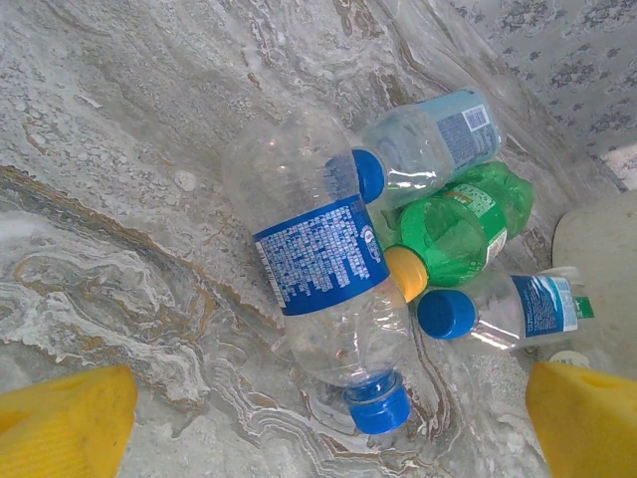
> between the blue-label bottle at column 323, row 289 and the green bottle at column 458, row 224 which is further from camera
green bottle
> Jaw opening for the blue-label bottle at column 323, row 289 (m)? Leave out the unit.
0.053
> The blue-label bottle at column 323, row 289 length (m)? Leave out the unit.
0.153
